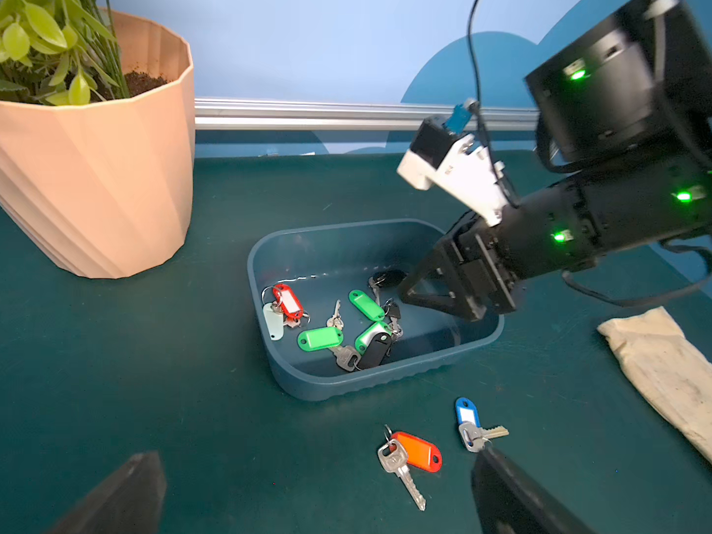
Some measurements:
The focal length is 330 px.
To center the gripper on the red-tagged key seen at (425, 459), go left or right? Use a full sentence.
Horizontally, the red-tagged key seen at (425, 459) is offset from the gripper to the right.
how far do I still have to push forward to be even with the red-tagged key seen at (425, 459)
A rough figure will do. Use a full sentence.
In the pointing direction, the distance still to close between the jaws and the red-tagged key seen at (425, 459) is 11 centimeters.
